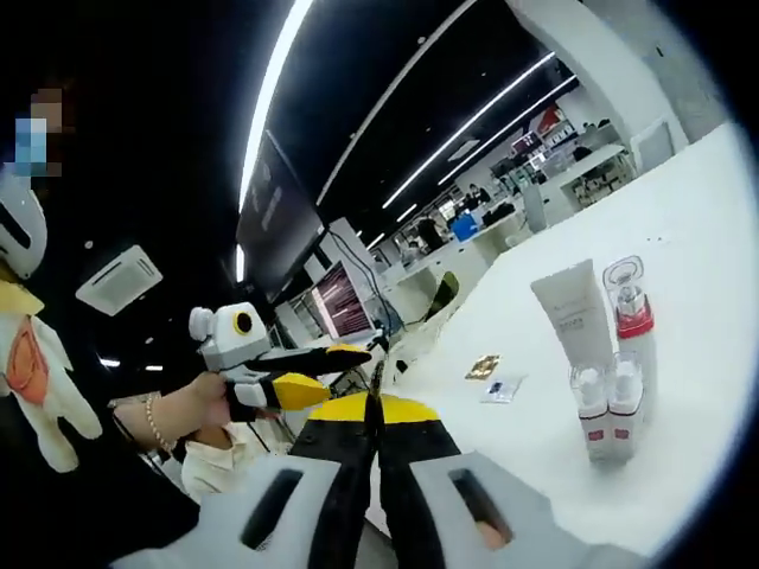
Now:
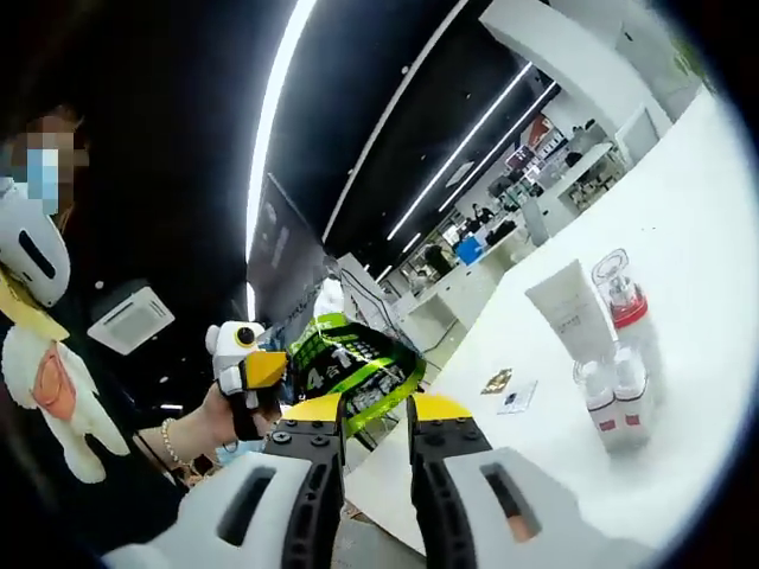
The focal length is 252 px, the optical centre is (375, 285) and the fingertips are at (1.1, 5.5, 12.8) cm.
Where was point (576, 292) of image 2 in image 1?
[585, 293]
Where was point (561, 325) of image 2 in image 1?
[562, 324]
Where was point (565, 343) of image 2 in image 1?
[563, 344]
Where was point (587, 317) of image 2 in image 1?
[591, 321]
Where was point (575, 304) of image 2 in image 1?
[582, 305]
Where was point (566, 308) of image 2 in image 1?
[571, 308]
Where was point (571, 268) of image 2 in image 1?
[582, 267]
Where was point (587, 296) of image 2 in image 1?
[595, 300]
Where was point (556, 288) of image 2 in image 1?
[564, 286]
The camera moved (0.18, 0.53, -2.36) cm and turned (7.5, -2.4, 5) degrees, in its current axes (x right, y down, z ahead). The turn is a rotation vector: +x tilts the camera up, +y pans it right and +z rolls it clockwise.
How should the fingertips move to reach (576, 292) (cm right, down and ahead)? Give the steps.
In image 1: (585, 293)
Lens distortion: too large to triangulate
Depth ≈ 15.9 cm
Right of the camera ≈ 16.7 cm
Down from the camera ≈ 0.5 cm
Offset = (right, down, depth) - fingertips = (16.7, 0.5, 15.9) - (1.1, 5.5, 12.8) = (15.6, -5.0, 3.1) cm
Between the fingers? no
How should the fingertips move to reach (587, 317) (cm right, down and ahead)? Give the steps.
In image 1: (591, 321)
Lens distortion: too large to triangulate
Depth ≈ 15.6 cm
Right of the camera ≈ 18.0 cm
Down from the camera ≈ 2.7 cm
Offset = (right, down, depth) - fingertips = (18.0, 2.7, 15.6) - (1.1, 5.5, 12.8) = (16.9, -2.8, 2.8) cm
Between the fingers? no
